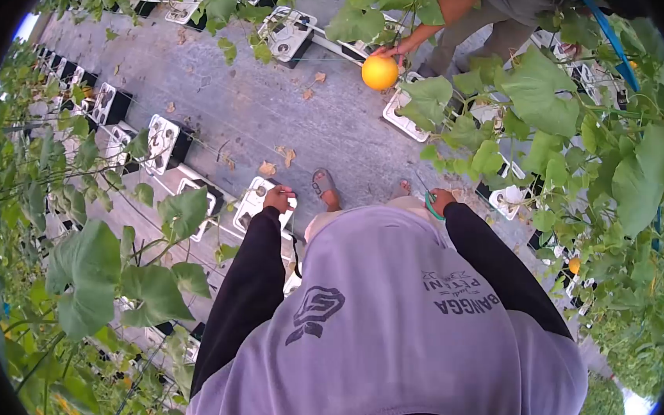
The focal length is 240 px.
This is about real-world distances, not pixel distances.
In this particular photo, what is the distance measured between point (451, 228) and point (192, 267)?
730 mm

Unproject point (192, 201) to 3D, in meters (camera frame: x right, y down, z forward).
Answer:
(-0.420, -0.021, 0.637)

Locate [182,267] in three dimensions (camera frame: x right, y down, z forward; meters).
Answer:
(-0.432, 0.170, 0.581)

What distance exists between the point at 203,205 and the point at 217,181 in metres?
0.805

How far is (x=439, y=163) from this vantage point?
1017mm

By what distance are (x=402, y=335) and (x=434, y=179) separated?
54.42 inches

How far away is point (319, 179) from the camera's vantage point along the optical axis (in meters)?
1.337

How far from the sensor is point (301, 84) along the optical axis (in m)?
1.264

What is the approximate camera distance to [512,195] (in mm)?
1191

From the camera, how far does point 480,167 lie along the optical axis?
0.583m

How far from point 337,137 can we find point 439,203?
2.767 feet

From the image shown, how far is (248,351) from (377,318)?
0.441 feet

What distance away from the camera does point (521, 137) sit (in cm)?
48.8

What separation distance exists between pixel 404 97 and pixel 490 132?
520 mm

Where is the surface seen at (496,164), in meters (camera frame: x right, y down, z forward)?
(0.475, -0.127, 0.570)

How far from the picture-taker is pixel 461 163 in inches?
36.09

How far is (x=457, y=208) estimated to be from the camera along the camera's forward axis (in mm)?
516

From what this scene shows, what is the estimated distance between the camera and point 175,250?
1507 mm
